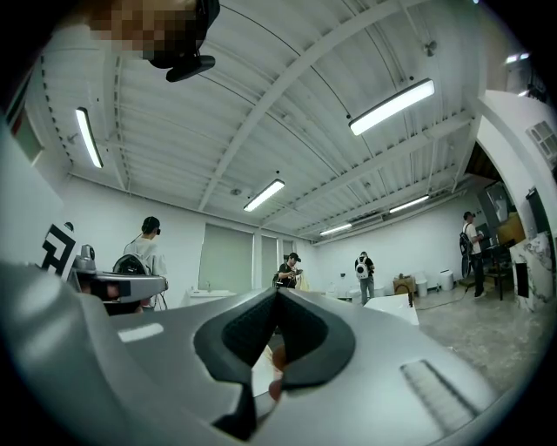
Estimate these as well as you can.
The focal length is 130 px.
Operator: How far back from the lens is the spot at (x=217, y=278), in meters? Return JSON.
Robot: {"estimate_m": 2.909}
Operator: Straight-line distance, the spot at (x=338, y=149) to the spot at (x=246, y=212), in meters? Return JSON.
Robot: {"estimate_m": 2.651}
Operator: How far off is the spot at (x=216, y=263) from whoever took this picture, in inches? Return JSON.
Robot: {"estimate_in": 118.4}
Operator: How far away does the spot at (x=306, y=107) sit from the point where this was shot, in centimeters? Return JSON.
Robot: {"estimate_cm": 119.8}
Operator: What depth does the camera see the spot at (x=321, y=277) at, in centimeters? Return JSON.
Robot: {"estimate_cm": 483.4}
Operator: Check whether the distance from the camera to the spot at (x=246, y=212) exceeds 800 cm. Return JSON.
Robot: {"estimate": false}
